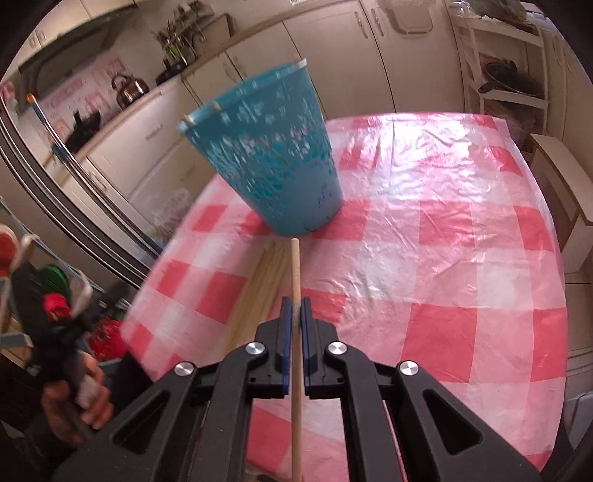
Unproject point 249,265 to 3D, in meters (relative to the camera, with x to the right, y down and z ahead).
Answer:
(-0.053, 0.019, 0.253)

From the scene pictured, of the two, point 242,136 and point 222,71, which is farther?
point 222,71

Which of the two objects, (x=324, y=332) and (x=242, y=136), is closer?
(x=324, y=332)

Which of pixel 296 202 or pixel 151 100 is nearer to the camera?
pixel 296 202

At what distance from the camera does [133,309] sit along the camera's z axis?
28.7 cm

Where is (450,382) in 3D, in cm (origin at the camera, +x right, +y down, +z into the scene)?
(10.3, 9.1, 10.7)

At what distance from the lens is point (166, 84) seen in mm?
928

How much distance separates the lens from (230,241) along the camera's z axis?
0.964 feet

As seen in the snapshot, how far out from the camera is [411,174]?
235 mm

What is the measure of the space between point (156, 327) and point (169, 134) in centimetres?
123.8

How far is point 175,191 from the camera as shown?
40.14 inches

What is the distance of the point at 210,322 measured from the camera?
0.736 ft

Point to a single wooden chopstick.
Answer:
(295, 267)

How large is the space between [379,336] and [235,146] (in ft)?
0.585

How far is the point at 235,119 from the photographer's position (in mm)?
135

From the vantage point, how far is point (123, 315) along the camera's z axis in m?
0.448

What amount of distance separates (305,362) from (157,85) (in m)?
1.926

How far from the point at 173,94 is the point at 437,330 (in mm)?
1567
